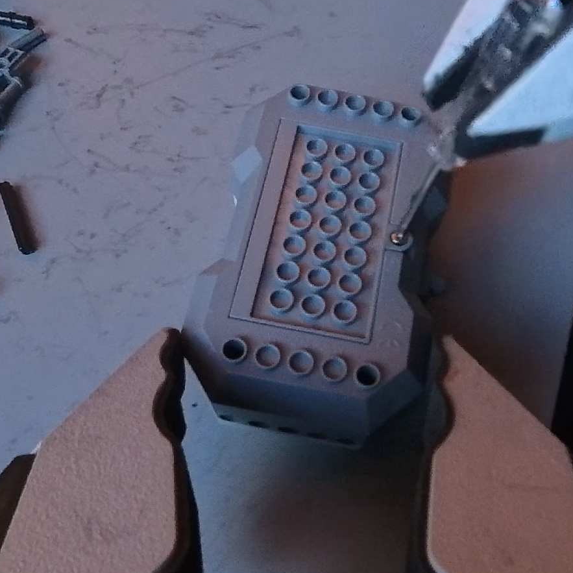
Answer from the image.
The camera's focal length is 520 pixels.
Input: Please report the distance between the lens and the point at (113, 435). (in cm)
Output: 9.3cm.
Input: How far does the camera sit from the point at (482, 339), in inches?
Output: 6.5in.
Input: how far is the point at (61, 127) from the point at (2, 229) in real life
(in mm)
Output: 49mm.
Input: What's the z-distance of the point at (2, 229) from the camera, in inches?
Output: 7.9in.
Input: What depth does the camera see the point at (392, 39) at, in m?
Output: 0.235m.
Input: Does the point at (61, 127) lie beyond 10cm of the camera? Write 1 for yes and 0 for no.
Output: 1
